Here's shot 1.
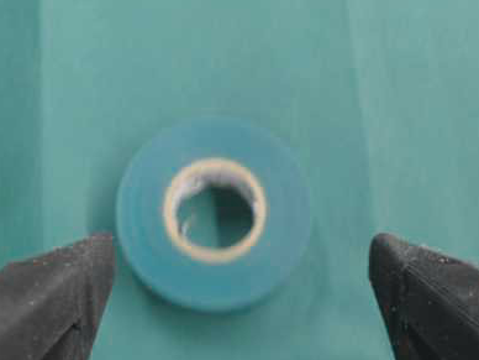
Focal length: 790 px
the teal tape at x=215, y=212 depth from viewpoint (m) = 0.302
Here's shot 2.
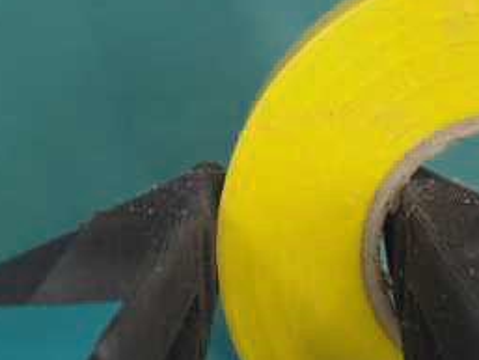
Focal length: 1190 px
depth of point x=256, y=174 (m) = 0.141
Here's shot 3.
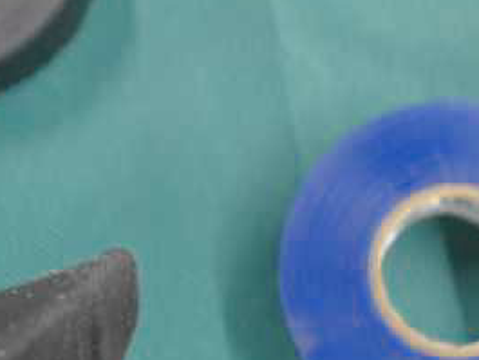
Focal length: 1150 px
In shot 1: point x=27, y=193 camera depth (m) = 0.301
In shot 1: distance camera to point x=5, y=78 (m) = 0.316
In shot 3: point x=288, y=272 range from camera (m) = 0.239
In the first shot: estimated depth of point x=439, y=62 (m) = 0.329
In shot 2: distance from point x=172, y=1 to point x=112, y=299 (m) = 0.146
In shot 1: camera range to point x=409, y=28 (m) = 0.334
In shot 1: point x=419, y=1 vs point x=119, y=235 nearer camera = point x=119, y=235
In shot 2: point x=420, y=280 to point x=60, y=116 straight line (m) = 0.138
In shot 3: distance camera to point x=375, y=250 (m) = 0.240
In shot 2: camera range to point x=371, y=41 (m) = 0.137
